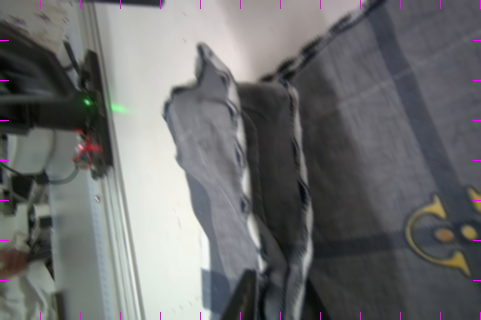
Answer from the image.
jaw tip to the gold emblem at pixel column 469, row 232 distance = 8.5 centimeters
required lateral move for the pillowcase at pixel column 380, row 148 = right
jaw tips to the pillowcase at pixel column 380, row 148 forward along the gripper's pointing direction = 2.3 centimeters
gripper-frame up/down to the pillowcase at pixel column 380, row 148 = up: 5.6 centimeters
